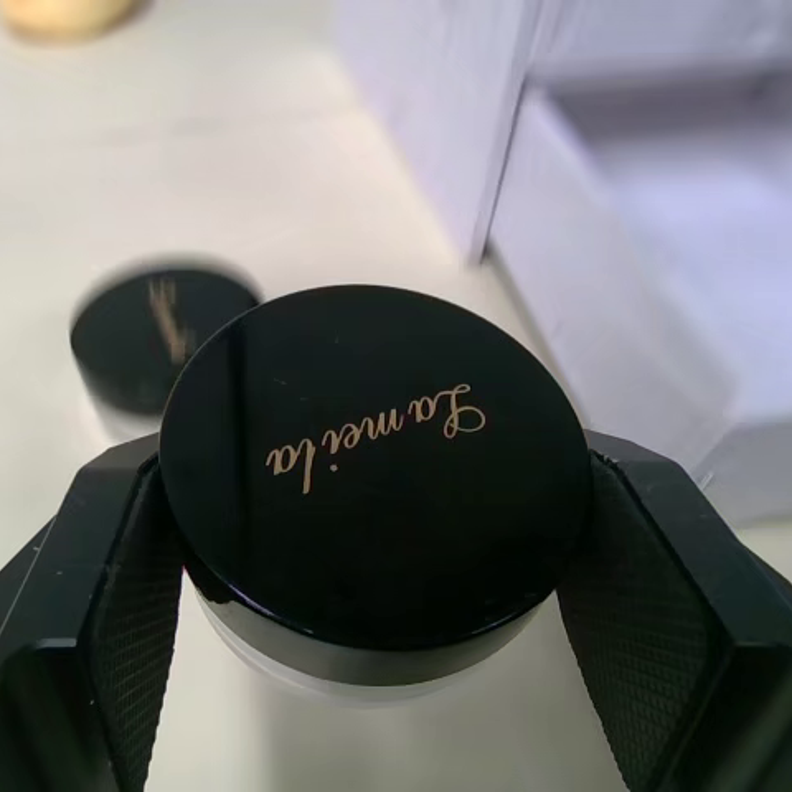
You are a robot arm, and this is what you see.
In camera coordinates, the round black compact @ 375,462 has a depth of 3.0 in.
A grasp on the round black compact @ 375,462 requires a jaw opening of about 2.0 in.
